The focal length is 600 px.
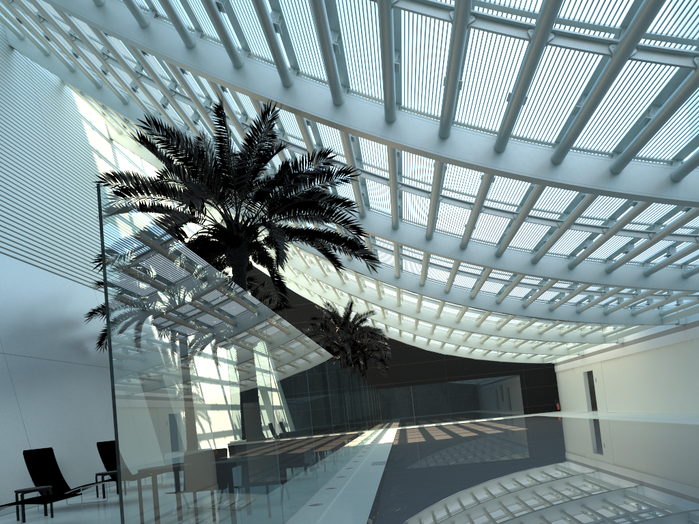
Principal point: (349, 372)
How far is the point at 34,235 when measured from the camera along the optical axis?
15.4m

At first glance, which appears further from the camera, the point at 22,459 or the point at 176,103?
the point at 176,103

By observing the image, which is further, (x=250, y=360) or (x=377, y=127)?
(x=377, y=127)

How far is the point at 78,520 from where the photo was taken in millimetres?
9161

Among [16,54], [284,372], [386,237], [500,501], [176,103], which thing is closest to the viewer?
[500,501]

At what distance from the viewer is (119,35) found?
421 inches

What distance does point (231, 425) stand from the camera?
5371 millimetres

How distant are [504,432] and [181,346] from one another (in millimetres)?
19553

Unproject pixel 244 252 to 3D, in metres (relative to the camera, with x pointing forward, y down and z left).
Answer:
(10.72, -2.16, 1.90)

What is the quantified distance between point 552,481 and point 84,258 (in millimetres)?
15054

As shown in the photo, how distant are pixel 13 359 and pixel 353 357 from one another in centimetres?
2609

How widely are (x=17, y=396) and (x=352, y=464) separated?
296 inches

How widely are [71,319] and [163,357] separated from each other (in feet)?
43.9

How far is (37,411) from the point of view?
13005mm

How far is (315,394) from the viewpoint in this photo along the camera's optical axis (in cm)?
1077

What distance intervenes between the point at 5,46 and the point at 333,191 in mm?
10641

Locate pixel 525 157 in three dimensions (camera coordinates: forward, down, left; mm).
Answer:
(9884, -3568, -2919)

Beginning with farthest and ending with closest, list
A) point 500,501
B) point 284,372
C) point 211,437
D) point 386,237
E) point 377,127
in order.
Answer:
point 386,237
point 377,127
point 284,372
point 500,501
point 211,437

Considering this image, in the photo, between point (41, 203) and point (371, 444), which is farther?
point (371, 444)

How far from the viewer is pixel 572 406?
3685 centimetres

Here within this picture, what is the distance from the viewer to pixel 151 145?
10457mm

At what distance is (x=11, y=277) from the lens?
1375cm

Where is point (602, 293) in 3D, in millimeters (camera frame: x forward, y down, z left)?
(18628, -2473, -7916)
